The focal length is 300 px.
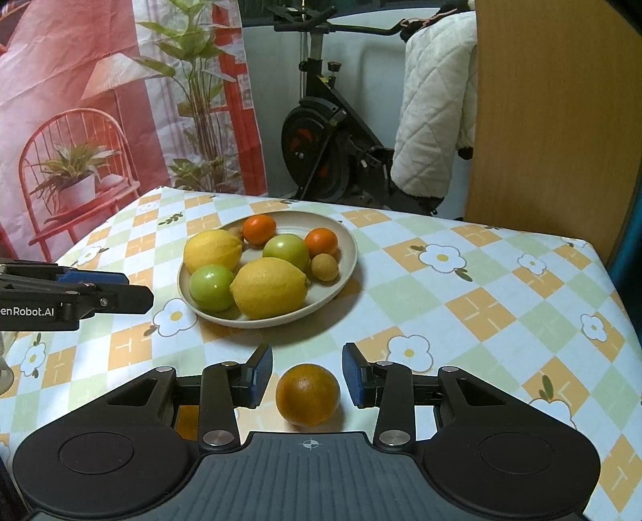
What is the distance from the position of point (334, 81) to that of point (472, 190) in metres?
0.807

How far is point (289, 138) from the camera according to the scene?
4.369ft

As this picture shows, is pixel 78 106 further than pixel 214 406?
Yes

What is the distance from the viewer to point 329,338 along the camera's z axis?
0.837ft

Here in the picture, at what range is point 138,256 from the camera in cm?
40.4

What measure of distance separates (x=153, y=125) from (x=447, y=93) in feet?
2.923

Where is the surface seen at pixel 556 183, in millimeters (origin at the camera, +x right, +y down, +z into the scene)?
(401, -156, 338)

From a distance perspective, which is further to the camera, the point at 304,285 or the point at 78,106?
the point at 78,106

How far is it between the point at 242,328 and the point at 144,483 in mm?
242

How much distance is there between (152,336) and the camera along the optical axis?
0.278 metres

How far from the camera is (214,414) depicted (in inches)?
2.62

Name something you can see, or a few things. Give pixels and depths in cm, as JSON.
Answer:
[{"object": "plate", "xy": [353, 251], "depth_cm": 30.8}, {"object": "table", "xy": [501, 281], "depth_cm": 27.9}]

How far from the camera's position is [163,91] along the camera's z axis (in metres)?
0.776

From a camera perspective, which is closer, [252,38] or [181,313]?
[181,313]

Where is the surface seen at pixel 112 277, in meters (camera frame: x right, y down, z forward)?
(-0.151, -0.002, 0.197)

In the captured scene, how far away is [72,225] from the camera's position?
787mm

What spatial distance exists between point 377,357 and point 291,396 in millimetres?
88

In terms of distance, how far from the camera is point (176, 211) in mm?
510
